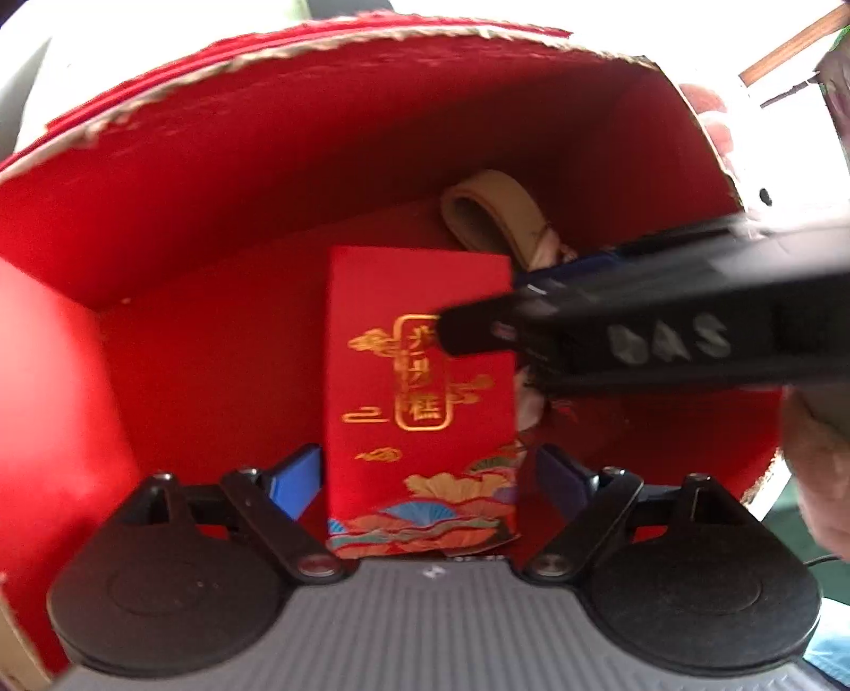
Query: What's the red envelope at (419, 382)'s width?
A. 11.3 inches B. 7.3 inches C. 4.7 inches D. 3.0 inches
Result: D.
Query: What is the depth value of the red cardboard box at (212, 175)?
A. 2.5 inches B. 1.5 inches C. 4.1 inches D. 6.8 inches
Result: C.
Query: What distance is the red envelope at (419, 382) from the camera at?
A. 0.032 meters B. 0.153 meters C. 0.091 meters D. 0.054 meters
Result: B.
